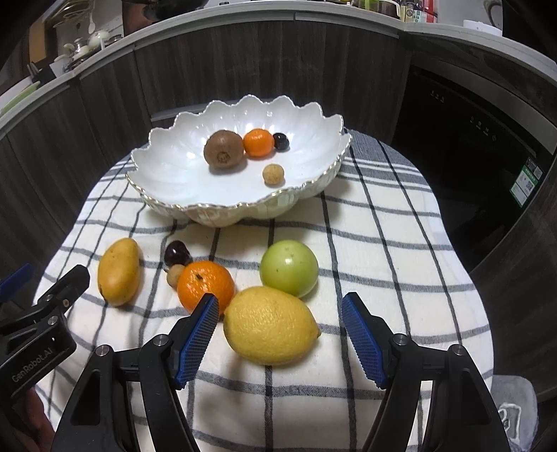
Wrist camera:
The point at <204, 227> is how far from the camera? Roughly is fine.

About 23 cm from the camera.

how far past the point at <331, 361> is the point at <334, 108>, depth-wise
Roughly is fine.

Estimated 56 cm.

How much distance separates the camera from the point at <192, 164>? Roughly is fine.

Looks like 31 cm.

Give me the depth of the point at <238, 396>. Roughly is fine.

Looks like 12 cm.

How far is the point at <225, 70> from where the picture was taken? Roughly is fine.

Estimated at 61 cm.

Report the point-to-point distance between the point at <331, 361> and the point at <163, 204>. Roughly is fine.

19 cm

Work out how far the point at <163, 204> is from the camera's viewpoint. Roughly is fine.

That's 17 cm.

